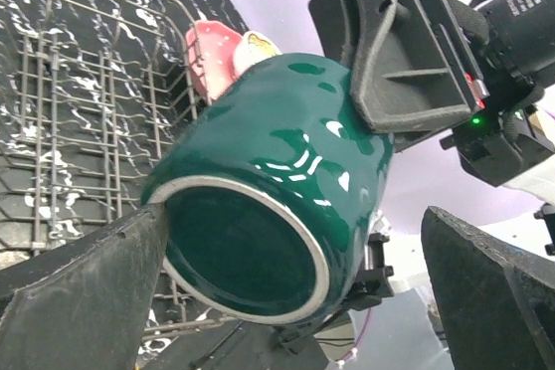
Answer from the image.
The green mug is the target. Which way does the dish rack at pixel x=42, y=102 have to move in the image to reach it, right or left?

right

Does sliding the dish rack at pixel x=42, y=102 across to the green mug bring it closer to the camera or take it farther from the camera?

closer

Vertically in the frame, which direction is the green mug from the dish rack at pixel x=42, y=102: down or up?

down

